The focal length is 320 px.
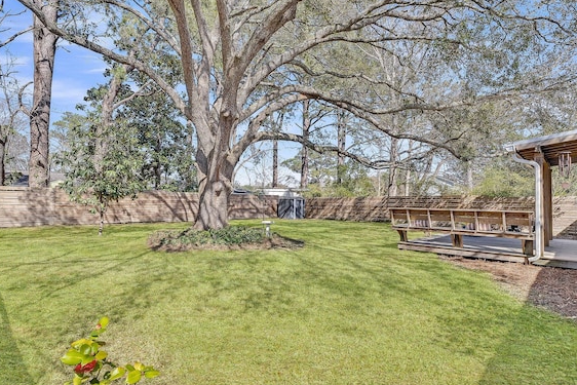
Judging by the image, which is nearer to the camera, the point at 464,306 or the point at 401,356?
the point at 401,356

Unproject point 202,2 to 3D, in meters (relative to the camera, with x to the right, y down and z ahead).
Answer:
(-3.14, -6.91, 11.66)

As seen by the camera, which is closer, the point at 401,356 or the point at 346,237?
the point at 401,356

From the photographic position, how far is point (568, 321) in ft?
12.5

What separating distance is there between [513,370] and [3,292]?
19.8 ft

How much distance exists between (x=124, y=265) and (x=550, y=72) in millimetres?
14693

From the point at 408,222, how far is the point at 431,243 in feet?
2.64

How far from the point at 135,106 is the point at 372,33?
44.6 feet

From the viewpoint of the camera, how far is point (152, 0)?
1176 cm

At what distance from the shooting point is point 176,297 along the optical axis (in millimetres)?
4368

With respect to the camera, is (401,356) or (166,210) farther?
(166,210)

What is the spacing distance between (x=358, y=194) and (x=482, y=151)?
9890mm

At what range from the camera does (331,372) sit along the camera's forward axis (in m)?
2.66

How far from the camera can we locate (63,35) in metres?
7.88

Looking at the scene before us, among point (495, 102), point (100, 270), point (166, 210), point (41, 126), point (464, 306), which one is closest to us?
point (464, 306)

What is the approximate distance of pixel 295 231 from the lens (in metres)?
12.3

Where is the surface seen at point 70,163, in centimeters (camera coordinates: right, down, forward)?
(-665, -87, 958)

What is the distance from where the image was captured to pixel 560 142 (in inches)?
255

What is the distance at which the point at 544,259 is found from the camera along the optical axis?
21.5 ft

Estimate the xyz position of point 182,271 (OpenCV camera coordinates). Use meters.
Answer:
(-1.90, 1.41, 5.62)

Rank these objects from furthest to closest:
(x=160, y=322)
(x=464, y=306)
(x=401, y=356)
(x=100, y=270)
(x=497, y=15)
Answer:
1. (x=497, y=15)
2. (x=100, y=270)
3. (x=464, y=306)
4. (x=160, y=322)
5. (x=401, y=356)

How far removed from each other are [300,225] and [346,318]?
36.6 ft

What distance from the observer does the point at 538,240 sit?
6.58 m
